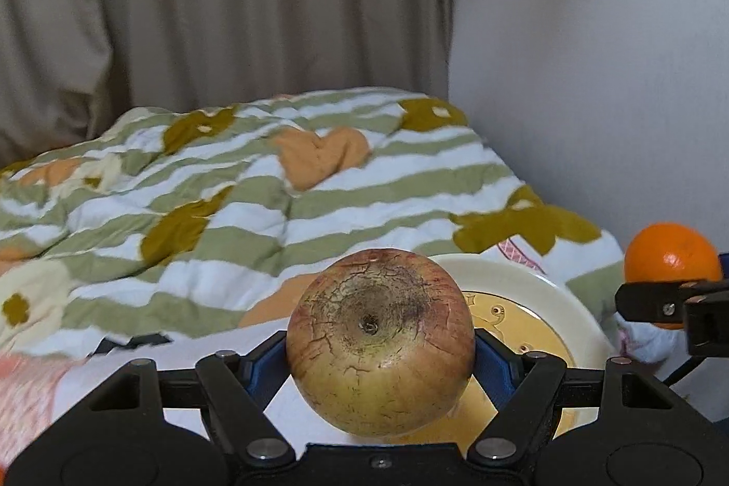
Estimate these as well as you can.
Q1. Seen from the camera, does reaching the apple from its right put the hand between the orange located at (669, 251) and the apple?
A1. yes

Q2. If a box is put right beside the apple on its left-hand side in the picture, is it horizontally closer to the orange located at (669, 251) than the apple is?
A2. no

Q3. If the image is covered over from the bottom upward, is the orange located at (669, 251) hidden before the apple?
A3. no

